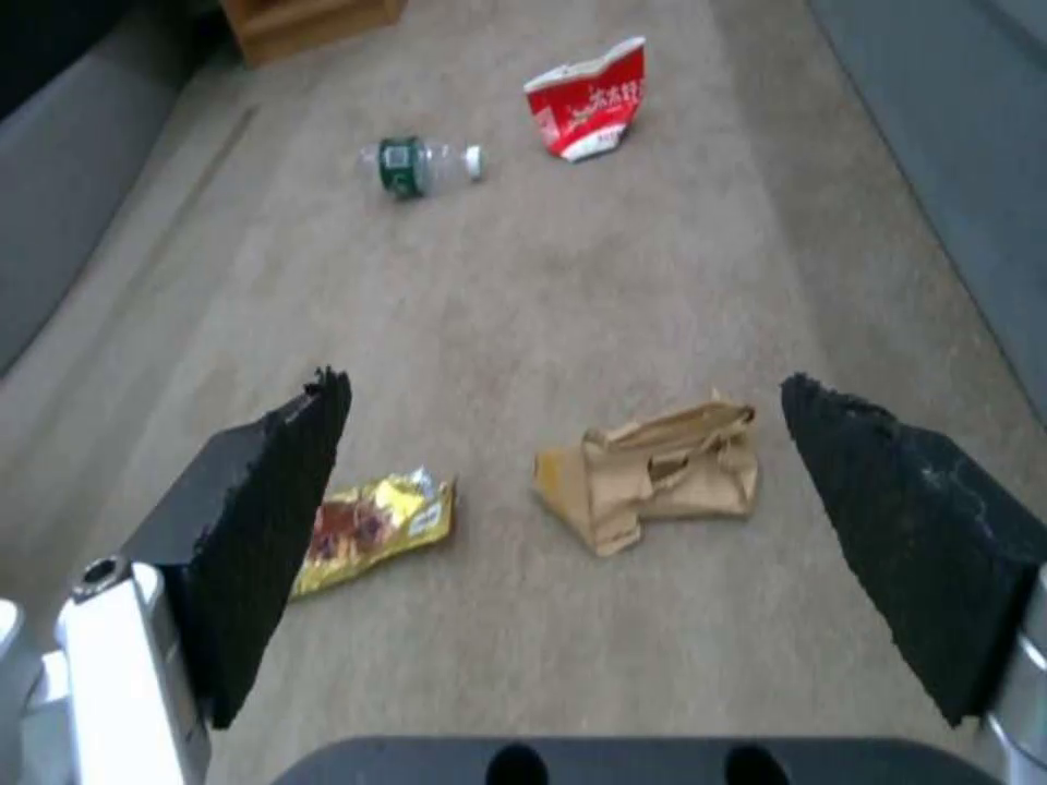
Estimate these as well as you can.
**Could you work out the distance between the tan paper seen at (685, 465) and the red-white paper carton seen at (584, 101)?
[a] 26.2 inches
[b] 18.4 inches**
b

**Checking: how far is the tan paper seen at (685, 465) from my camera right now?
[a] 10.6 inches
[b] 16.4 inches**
b

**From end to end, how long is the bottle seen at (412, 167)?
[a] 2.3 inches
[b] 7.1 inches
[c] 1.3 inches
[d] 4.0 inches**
b

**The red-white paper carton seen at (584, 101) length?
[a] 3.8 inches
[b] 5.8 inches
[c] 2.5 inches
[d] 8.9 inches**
b

